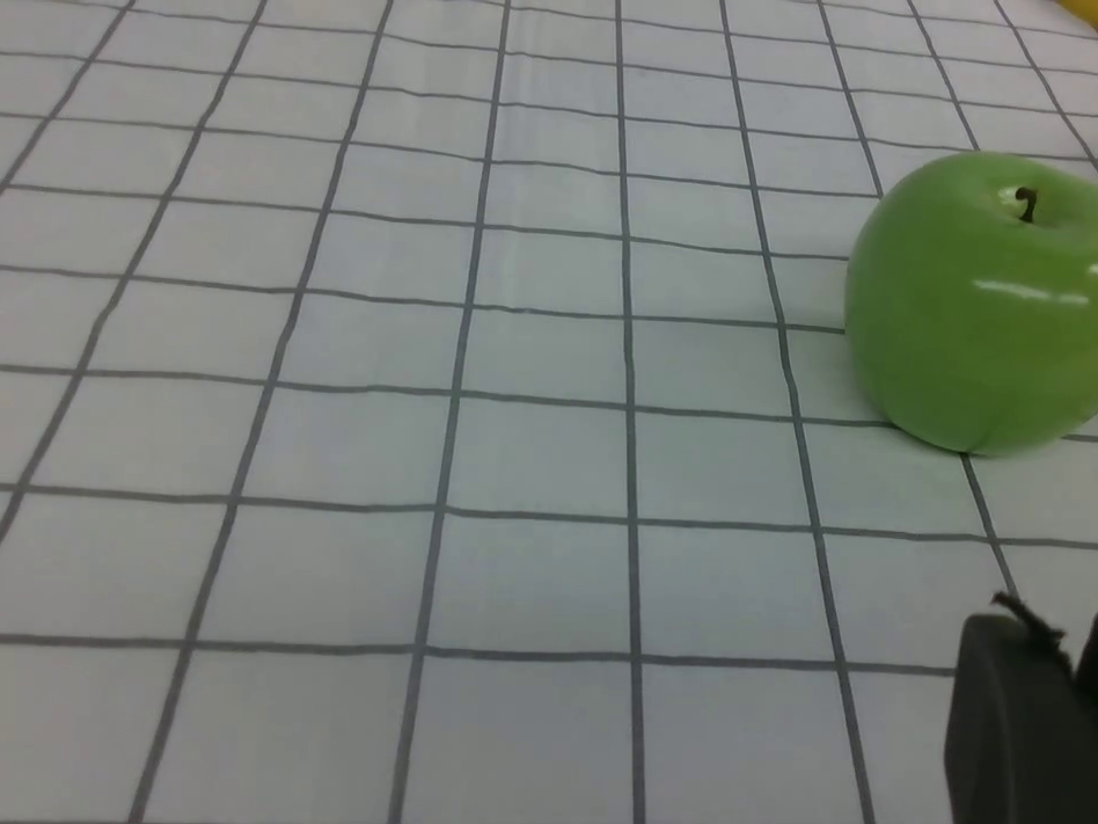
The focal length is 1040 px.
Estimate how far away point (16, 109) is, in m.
0.345
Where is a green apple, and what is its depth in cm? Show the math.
Pixel: (1002, 264)
Edge pixels: (948, 448), (1043, 166)
Size in the image = sqrt((1043 - 948)^2 + (448 - 166)^2) = 298 px
Physical size: about 7.7 cm
Depth = focal length * physical size / size in the image = 1040 * 7.7 / 298 = 26.9 cm
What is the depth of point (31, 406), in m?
0.260
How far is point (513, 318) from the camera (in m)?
0.309
